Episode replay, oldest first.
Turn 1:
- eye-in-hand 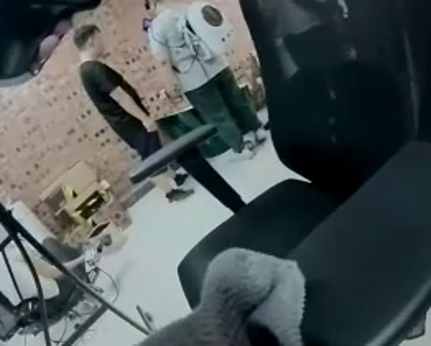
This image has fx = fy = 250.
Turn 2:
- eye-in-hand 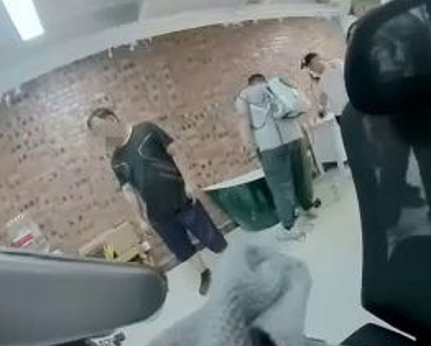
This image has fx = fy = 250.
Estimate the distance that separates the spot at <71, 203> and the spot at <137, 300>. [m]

2.79 m

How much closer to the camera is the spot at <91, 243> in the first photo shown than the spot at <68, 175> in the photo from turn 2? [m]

0.34 m

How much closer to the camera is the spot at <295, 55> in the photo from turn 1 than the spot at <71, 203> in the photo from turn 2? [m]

1.95 m

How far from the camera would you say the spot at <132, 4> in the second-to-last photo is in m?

2.82 m

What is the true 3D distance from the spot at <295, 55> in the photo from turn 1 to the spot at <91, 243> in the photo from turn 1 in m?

2.28 m

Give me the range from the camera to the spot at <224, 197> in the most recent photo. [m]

2.78 m

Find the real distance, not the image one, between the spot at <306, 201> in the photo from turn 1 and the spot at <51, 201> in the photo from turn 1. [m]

2.40 m

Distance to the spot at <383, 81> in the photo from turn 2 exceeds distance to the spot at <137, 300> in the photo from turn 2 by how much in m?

0.22 m

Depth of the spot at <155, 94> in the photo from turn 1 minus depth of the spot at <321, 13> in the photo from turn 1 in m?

2.60 m

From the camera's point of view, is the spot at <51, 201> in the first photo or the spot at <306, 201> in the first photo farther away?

The spot at <51, 201> in the first photo

